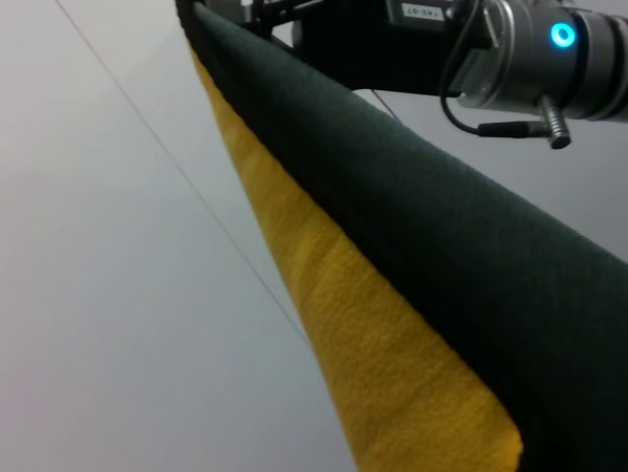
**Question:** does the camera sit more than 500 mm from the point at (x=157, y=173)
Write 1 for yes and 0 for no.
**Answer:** 1

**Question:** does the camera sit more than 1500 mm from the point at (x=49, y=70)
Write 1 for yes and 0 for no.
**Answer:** 0

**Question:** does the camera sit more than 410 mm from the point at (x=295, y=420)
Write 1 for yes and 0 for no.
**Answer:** 1

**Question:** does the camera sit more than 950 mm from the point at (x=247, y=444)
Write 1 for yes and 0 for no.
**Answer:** 0

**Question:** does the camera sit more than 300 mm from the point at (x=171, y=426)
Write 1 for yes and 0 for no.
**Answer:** 1

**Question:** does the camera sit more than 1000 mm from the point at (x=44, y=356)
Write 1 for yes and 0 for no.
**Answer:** 0

